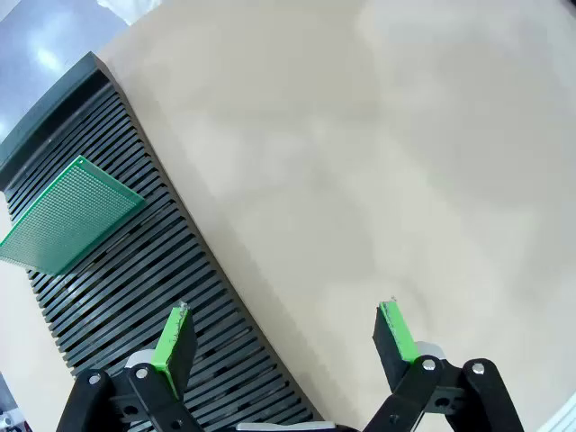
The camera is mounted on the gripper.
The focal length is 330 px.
From this vantage point, how far off is the spot at pixel x=493, y=43? Approximately 25.5 cm
In terms of distance from the camera, does the spot at pixel x=377, y=86 exceed the spot at pixel x=240, y=381? Yep
Based on this photo, what's the distance between the black slotted rack at x=172, y=271 and the spot at pixel x=240, y=381? Approximately 9.6 cm
So how far away from us is the PCB at x=71, y=215 in this picture? Approximately 20.6 cm
Not the pixel distance, the real one: how far is the spot at pixel x=360, y=245 from the PCB at x=71, y=215? Approximately 22.1 cm
What is the distance between the spot at pixel x=481, y=61 and the spot at pixel x=100, y=291, measured point to point? Approximately 40.8 cm
What's the distance to the black slotted rack at x=172, y=271 from the camera position? Approximately 23.2 cm
Distance of the spot at pixel x=360, y=245 from the lens? Approximately 24.4 cm
